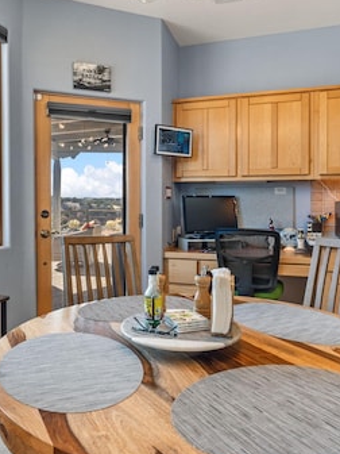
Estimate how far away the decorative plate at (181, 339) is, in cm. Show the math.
Edge pixels: (116, 329), (240, 336)
True size ≈ 35.6 cm
Size in the image = √((240 − 116)² + (336 − 329)²) = 124 px
Focal length ≈ 410 px
Distance = focal length × true size ÷ size in the image = 410 × 35.6 ÷ 124 = 117.7 cm
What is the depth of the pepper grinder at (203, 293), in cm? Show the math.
Edge pixels: (206, 269), (204, 316)
True size ≈ 15.8 cm
Size in the image = √((206 − 204)² + (316 − 269)²) = 47 px
Distance = focal length × true size ÷ size in the image = 410 × 15.8 ÷ 47 = 137.8 cm
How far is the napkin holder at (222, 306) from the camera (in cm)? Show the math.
Edge pixels: (223, 267), (221, 335)
True size ≈ 20.1 cm
Size in the image = √((223 − 221)² + (335 − 267)²) = 68 px
Distance = focal length × true size ÷ size in the image = 410 × 20.1 ÷ 68 = 121.2 cm
